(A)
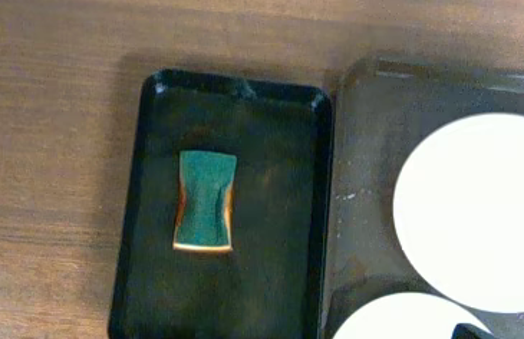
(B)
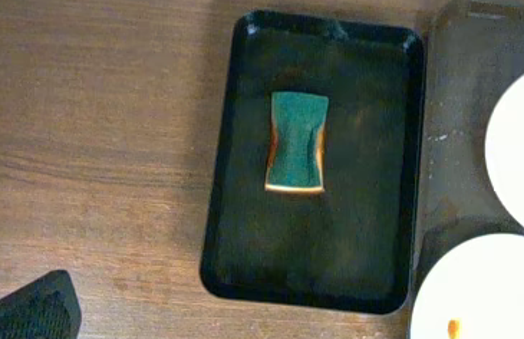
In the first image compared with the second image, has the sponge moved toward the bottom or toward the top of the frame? toward the bottom
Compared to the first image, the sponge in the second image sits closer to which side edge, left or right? right
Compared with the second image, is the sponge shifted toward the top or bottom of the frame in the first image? bottom
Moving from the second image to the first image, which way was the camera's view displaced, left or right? right
